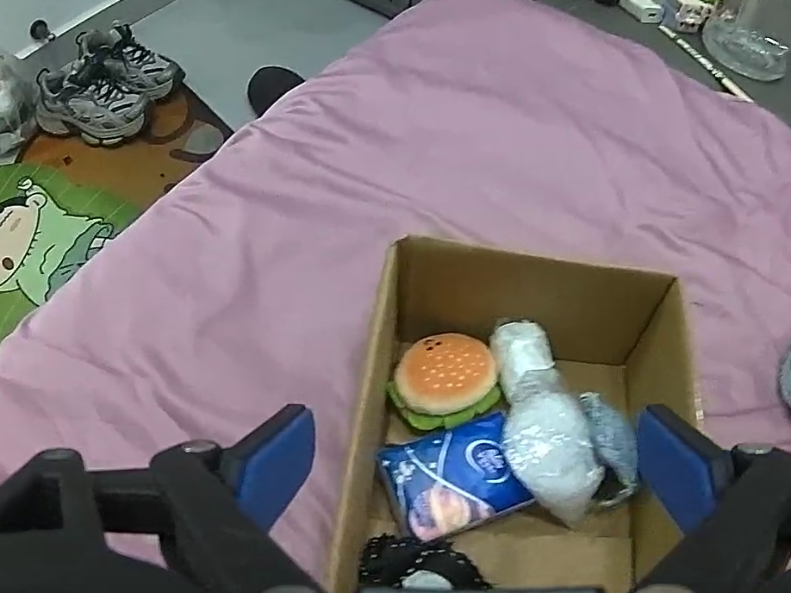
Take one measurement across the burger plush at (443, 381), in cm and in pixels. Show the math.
Actual size ≈ 5.1 cm
Endpoints: (423, 339), (463, 422)
Size in pixels = √((463 - 423)² + (422 - 339)²) = 92 px
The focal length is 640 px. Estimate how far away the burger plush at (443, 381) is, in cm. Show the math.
Distance = focal length · actual size / size in pixels = 640 · 5.1 / 92 = 35.5 cm
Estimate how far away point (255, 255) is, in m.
0.399
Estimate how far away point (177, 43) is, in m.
1.238
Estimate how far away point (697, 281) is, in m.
0.444
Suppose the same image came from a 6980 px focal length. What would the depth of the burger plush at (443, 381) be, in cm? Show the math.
Distance = focal length · actual size / size in pixels = 6980 · 5.1 / 92 = 386.9 cm
